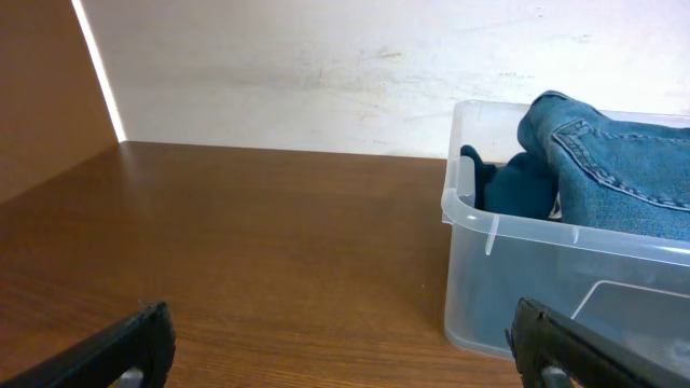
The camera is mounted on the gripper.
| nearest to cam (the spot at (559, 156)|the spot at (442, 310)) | the spot at (559, 156) |
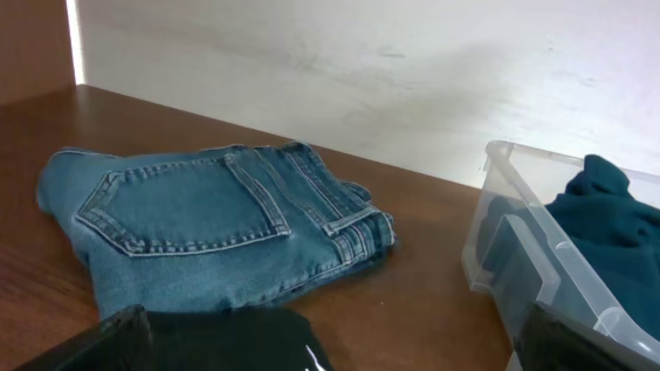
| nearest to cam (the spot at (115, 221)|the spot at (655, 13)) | the spot at (115, 221) |
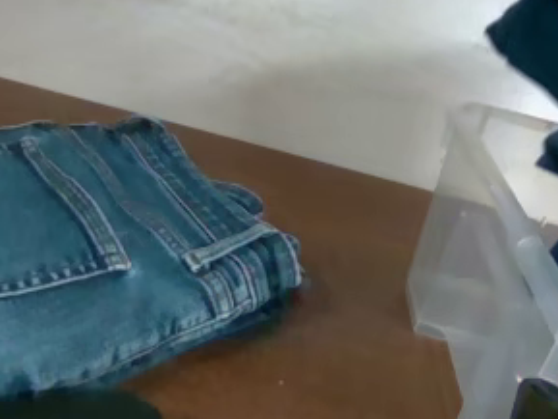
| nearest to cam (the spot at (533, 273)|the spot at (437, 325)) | the spot at (533, 273) |
